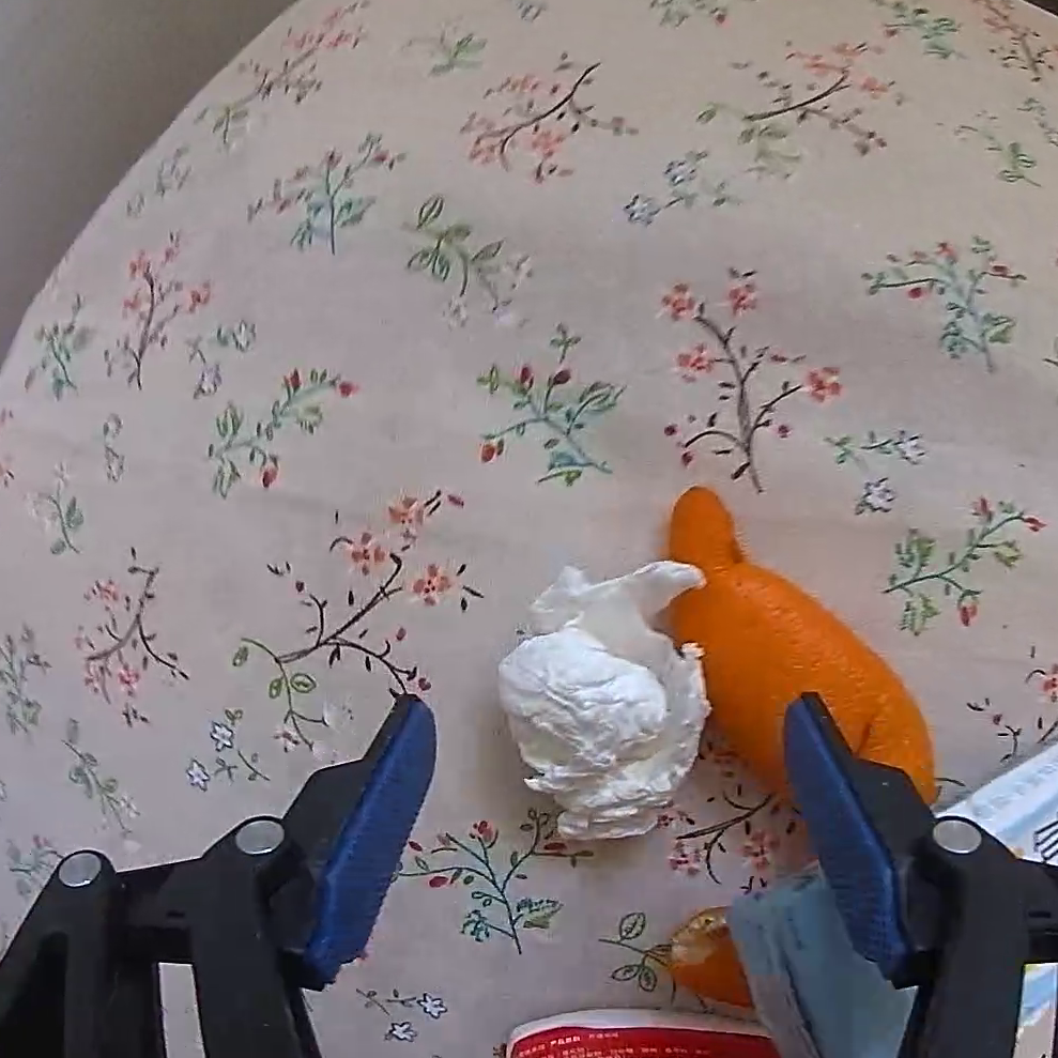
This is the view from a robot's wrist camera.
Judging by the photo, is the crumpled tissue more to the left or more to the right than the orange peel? Left
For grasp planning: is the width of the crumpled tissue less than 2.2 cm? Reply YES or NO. NO
